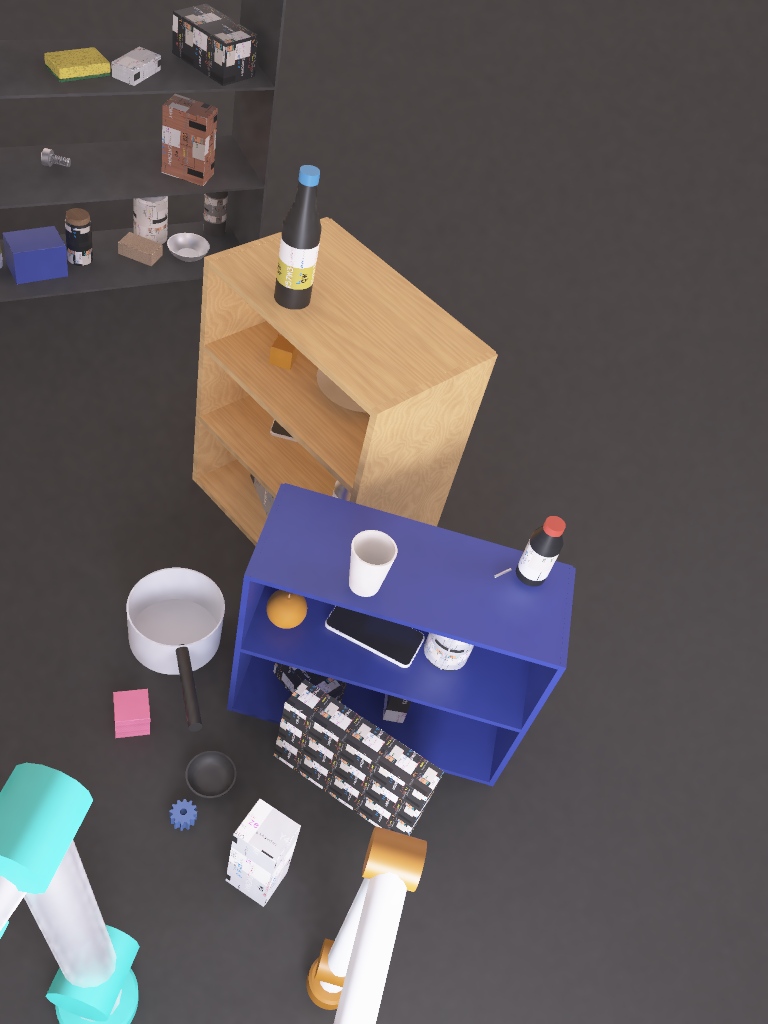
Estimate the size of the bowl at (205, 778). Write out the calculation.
Actual span ≈ 7.8 cm
Endpoints: (193, 792), (227, 757)
Span in the image = √((227 − 193)² + (792 − 757)²) = 49 px
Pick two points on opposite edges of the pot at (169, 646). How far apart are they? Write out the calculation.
Actual span ≈ 15.0 cm
Endpoints: (129, 640), (214, 653)
Span in the image = √((214 − 129)² + (653 − 640)²) = 86 px
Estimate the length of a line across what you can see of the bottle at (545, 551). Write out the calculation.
Actual span ≈ 4.7 cm
Endpoints: (528, 543), (556, 557)
Span in the image = √((556 − 528)² + (557 − 543)²) = 31 px
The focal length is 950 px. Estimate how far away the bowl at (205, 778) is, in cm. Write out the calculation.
Distance from the camera = focal length × actual span / span in the image = 950 × 7.8 / 49 = 151.2 cm
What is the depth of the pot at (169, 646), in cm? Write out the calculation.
Distance from the camera = focal length × actual span / span in the image = 950 × 15.0 / 86 = 165.7 cm
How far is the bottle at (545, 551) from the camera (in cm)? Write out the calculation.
Distance from the camera = focal length × actual span / span in the image = 950 × 4.7 / 31 = 144.0 cm
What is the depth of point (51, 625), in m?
1.718
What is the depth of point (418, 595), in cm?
141.8
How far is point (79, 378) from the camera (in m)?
2.138
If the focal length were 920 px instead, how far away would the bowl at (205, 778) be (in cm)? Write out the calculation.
Distance from the camera = focal length × actual span / span in the image = 920 × 7.8 / 49 = 146.4 cm
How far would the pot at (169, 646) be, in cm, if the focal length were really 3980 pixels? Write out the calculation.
Distance from the camera = focal length × actual span / span in the image = 3980 × 15.0 / 86 = 694.2 cm
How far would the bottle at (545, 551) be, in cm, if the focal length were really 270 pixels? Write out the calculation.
Distance from the camera = focal length × actual span / span in the image = 270 × 4.7 / 31 = 40.9 cm
